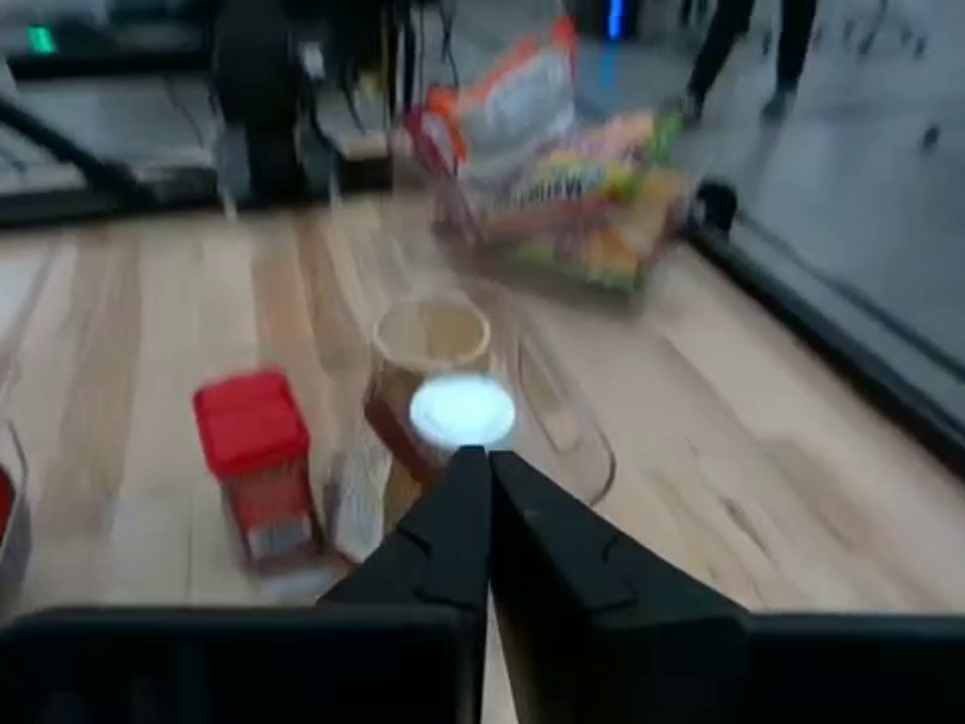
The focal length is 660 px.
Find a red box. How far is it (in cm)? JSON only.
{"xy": [252, 425], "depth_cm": 30.7}
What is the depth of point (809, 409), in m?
0.44
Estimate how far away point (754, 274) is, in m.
0.55
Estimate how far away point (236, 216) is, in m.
0.67
